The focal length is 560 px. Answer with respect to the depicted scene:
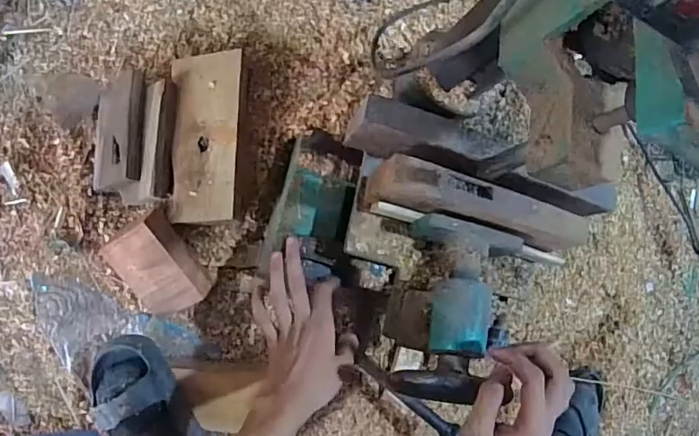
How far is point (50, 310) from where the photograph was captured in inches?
23.94

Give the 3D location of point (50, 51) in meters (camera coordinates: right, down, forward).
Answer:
(-0.408, -0.248, 0.670)

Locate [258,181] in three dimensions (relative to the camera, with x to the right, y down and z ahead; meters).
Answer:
(-0.103, -0.043, 0.629)

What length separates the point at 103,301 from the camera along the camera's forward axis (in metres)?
0.630

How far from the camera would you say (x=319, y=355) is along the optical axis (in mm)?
512

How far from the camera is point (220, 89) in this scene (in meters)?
0.620

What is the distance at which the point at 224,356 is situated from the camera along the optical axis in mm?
658

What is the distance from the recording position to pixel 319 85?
2.158ft

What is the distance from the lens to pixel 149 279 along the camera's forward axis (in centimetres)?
59.8

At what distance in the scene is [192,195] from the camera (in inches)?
23.35

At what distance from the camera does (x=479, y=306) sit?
1.597 ft
